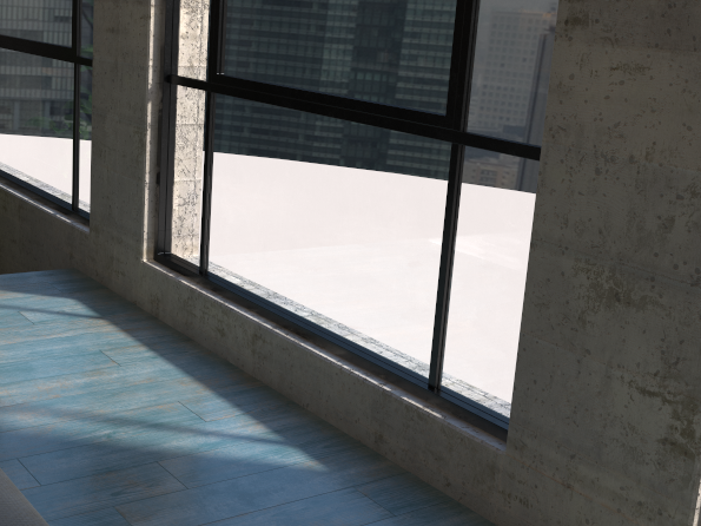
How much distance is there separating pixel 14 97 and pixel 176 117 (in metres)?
1.59

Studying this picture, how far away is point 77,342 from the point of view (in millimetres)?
3268

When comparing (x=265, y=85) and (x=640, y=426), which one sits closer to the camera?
(x=640, y=426)

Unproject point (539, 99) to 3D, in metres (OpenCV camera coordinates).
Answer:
(0.40, -0.34, 2.21)

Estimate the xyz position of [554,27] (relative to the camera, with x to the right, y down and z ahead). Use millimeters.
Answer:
(418, -483, 2162)

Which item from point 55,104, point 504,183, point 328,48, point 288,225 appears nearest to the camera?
point 504,183

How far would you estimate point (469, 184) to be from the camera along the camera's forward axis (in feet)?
7.87

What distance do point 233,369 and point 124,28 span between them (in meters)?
1.30

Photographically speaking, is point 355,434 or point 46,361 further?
point 46,361

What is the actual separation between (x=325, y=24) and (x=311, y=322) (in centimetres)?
83

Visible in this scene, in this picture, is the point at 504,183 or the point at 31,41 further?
the point at 31,41

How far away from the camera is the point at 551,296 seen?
2.13 meters

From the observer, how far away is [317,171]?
2.87 m

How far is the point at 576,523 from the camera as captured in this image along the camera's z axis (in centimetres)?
213

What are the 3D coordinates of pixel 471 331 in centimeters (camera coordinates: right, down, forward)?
(28, 16, 244)

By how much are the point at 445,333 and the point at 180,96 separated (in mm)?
1441

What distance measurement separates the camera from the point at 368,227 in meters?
2.71

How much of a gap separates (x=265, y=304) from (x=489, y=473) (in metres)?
1.04

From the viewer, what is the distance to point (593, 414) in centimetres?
207

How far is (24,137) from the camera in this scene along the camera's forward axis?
185 inches

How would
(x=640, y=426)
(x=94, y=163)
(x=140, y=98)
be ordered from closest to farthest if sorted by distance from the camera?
(x=640, y=426) < (x=140, y=98) < (x=94, y=163)

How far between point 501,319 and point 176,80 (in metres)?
1.62

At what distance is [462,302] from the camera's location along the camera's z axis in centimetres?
245
